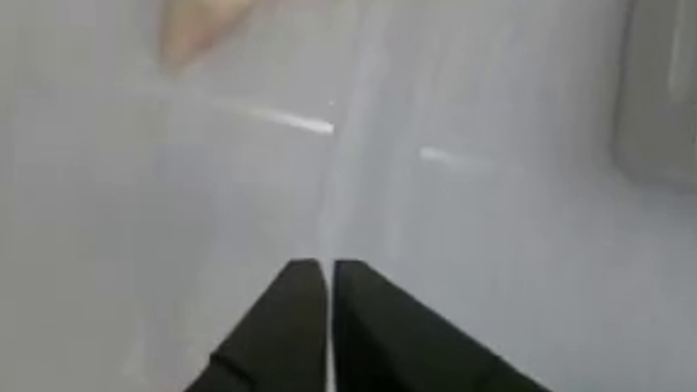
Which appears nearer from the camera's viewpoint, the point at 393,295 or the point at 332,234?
the point at 393,295

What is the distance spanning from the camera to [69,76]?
0.378 metres

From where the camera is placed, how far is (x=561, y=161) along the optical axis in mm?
438

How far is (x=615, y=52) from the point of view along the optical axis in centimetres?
44.5

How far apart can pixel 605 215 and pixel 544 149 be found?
0.049 m

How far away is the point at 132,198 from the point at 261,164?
67 millimetres

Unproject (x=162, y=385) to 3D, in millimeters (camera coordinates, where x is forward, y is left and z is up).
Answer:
(391, 94, -94)

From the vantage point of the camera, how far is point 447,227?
42.4cm

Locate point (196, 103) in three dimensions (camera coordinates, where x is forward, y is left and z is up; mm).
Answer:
(393, 78, 47)

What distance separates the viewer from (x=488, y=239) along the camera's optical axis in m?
0.429

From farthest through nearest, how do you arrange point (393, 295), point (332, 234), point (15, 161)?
point (332, 234) > point (15, 161) > point (393, 295)

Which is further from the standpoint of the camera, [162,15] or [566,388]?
[566,388]

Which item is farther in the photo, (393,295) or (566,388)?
(566,388)

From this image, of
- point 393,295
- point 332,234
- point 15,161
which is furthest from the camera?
point 332,234

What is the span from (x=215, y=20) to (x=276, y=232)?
0.363ft

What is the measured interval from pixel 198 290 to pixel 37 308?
0.260ft

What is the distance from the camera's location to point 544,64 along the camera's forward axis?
43.6cm

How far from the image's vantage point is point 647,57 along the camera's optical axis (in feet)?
1.377

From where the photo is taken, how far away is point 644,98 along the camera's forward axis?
0.416 m

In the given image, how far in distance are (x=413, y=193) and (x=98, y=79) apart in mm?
171

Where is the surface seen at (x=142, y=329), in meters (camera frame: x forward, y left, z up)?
(0.388, 0.103, -0.067)

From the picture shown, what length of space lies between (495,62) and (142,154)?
0.630 feet

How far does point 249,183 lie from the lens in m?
0.399
